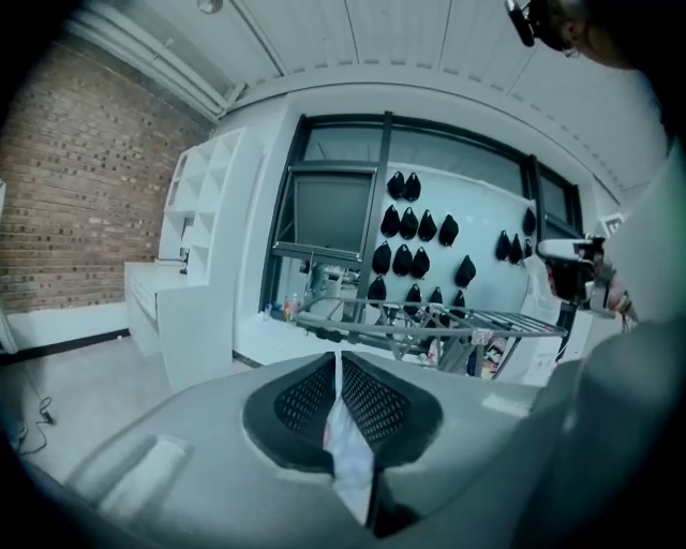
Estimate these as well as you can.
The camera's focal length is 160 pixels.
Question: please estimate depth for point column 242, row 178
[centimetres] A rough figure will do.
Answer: ~100 centimetres

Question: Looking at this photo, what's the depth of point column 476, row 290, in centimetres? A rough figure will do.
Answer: ~116 centimetres

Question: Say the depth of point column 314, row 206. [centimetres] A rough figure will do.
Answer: ~158 centimetres

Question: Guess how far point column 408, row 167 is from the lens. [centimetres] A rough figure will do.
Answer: ~126 centimetres

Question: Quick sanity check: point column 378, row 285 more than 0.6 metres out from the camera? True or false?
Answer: true

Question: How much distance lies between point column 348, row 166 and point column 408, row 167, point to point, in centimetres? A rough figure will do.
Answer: ~55 centimetres

